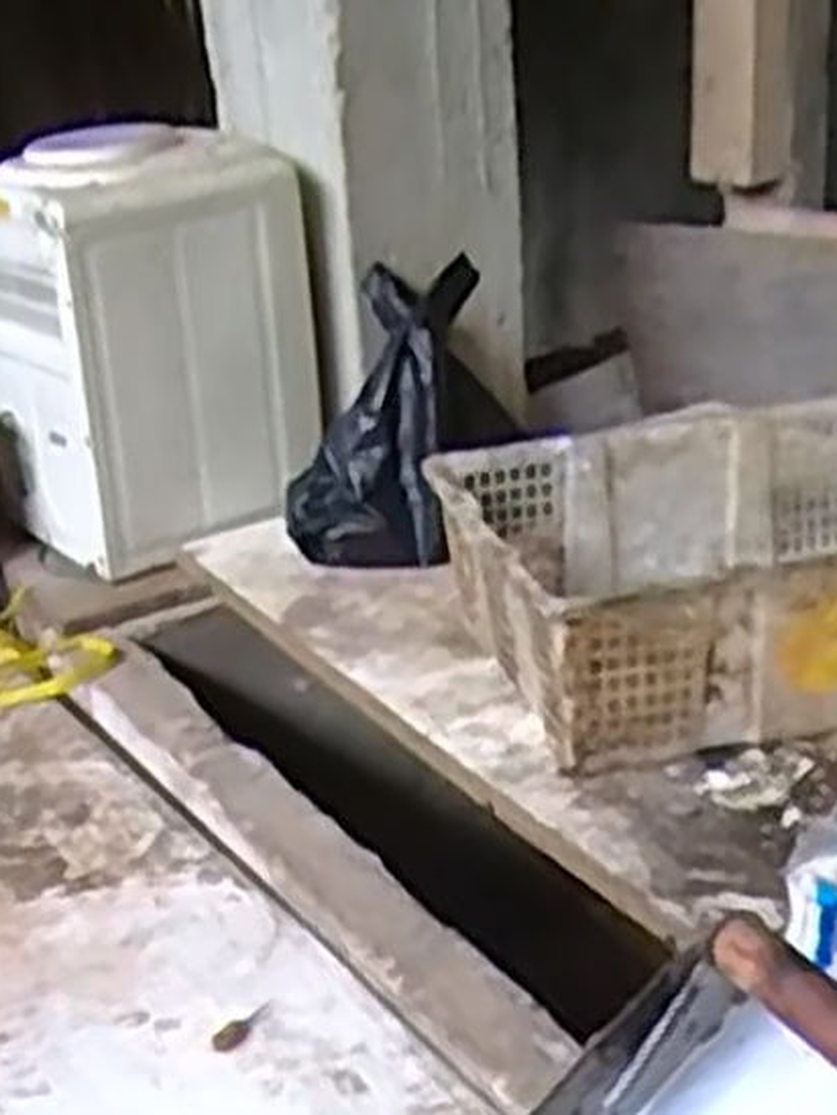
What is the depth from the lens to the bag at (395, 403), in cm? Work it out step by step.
Edges: (381, 262), (342, 567)
Real size across the view ≈ 32.8 cm
Size in the image = sqrt((381 - 342)^2 + (567 - 262)^2) = 307 px
Focal length ≈ 1600 px
Distance from the camera = focal length * real size / size in the image = 1600 * 32.8 / 307 = 170.9 cm
